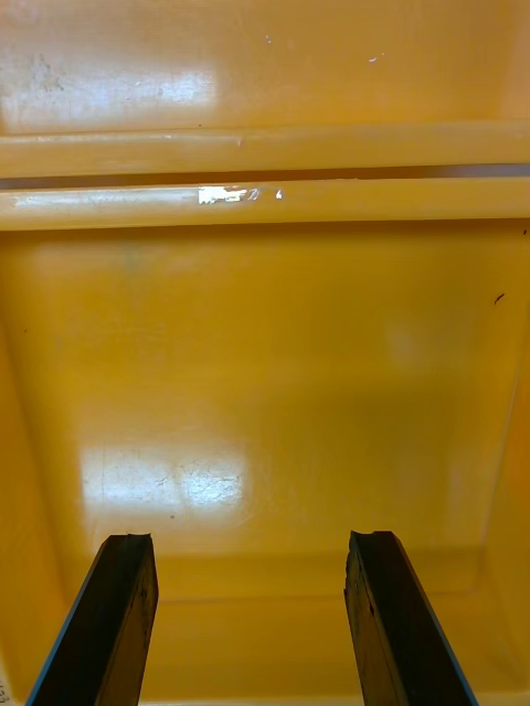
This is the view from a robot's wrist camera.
Operator: Which object, pixel (366, 463) or pixel (22, 23), has more distance to the camera?
Robot: pixel (366, 463)
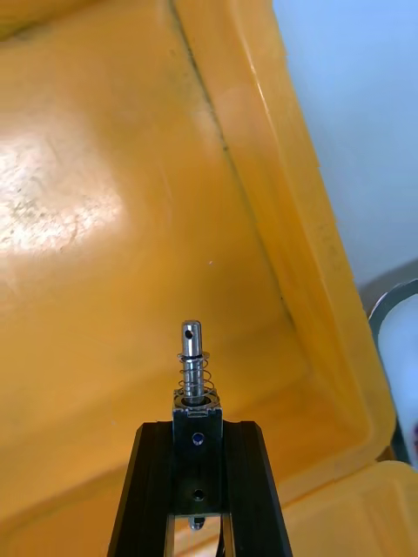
Operator: Which object, pixel (30, 318) or pixel (241, 81), has more distance to the camera?
Robot: pixel (30, 318)
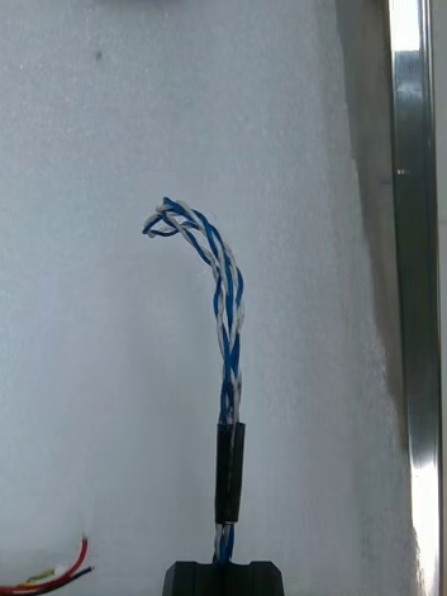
Operator: Which object, pixel (165, 220) or pixel (427, 156), has more distance to the camera?
Robot: pixel (165, 220)
